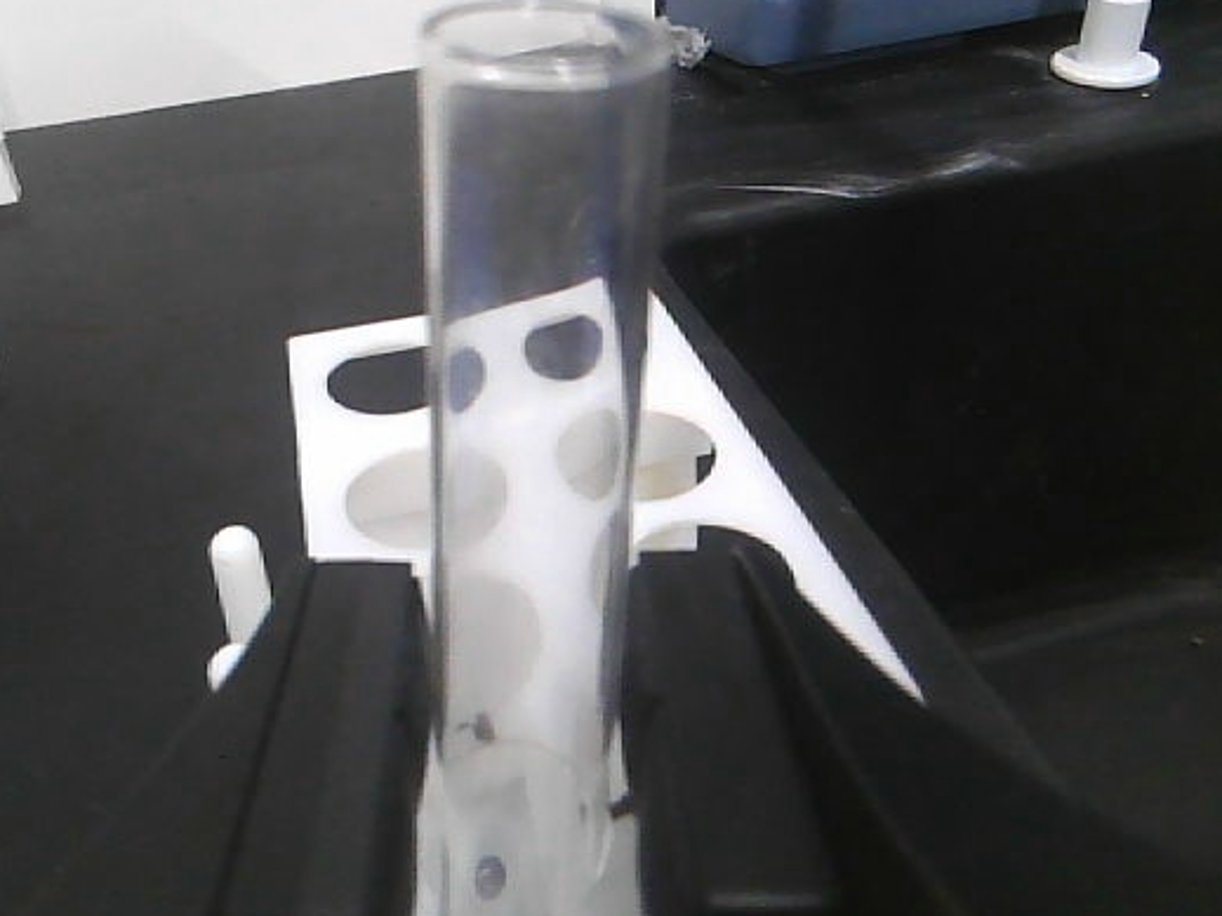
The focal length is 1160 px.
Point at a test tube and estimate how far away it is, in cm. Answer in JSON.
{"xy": [545, 93], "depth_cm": 8.6}
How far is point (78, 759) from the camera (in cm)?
25.6
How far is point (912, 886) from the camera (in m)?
0.065
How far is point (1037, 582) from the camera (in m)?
0.586
